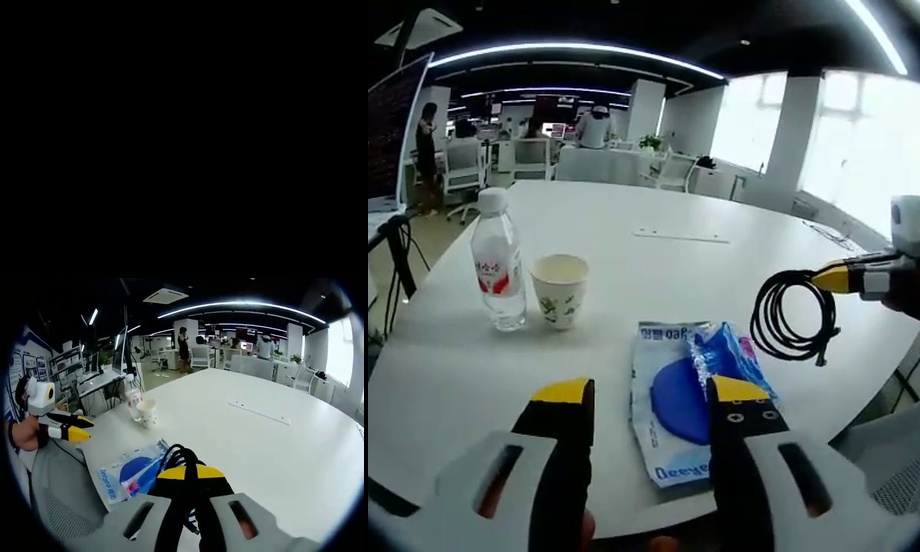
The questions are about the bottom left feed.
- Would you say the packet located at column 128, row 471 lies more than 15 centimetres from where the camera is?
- Yes.
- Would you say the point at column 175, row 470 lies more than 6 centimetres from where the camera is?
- Yes.
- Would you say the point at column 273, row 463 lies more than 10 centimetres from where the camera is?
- Yes.
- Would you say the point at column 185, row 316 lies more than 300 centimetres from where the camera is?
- Yes.
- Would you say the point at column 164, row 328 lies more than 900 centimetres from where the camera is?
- No.
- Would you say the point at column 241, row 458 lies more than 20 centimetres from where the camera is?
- Yes.
